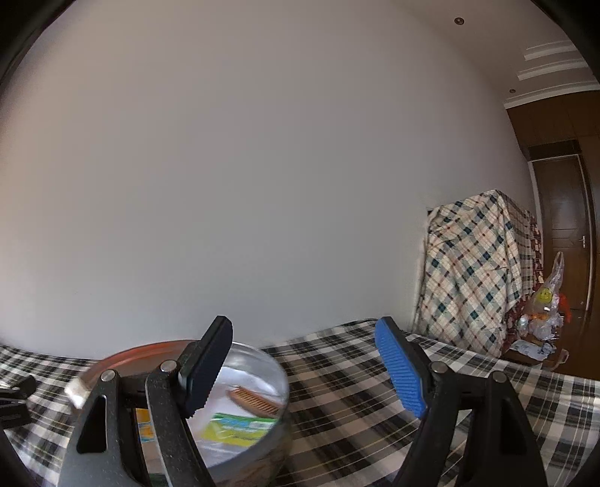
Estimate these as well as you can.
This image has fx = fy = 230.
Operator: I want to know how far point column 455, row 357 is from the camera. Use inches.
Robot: 12.0 inches from the camera.
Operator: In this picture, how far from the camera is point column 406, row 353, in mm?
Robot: 76 millimeters or so.
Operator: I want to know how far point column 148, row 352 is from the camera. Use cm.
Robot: Roughly 27.7 centimeters from the viewpoint.
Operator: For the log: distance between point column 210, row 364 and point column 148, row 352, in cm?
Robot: ~30.3 centimeters
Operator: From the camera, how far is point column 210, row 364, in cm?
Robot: Maybe 7.7 centimeters.
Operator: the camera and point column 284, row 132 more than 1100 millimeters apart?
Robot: nope
